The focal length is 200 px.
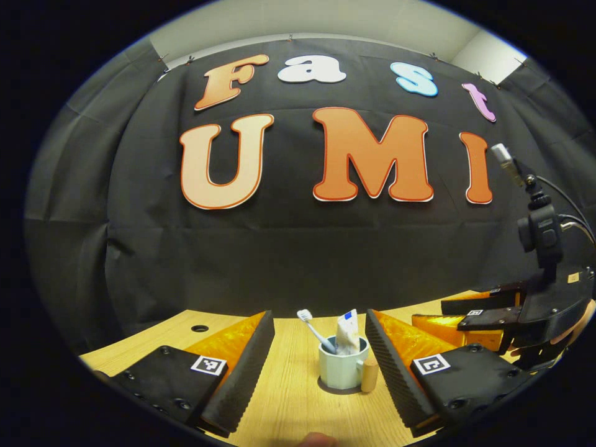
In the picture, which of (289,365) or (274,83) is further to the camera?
(274,83)

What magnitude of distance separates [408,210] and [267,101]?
0.592 meters

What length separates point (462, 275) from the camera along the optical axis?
1.812 ft

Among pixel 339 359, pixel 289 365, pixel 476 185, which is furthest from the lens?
pixel 476 185

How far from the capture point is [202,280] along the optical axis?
0.605 metres

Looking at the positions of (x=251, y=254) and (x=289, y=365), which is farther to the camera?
(x=251, y=254)

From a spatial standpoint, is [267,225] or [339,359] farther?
[267,225]

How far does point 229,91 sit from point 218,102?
5.9 centimetres

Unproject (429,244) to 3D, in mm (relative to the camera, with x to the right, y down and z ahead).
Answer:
(430, 76, 547)

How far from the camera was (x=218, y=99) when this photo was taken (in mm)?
526

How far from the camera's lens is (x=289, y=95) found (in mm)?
514

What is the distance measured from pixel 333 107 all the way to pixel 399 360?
2.163 feet

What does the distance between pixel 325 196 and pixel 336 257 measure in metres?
0.204

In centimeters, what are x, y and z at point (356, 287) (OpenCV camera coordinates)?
(18.1, 22.9, 57.8)

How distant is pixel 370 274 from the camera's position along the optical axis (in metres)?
0.570

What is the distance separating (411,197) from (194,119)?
2.584 ft

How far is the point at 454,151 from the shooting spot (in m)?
0.496

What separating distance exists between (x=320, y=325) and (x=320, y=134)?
2.177ft

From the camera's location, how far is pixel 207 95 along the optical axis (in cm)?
52.6

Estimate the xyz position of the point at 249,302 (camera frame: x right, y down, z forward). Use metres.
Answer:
(-0.169, 0.296, 0.605)

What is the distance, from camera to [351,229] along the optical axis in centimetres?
55.3

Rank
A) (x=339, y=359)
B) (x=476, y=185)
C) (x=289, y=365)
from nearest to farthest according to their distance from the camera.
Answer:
(x=339, y=359), (x=289, y=365), (x=476, y=185)

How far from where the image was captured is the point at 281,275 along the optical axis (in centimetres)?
58.3
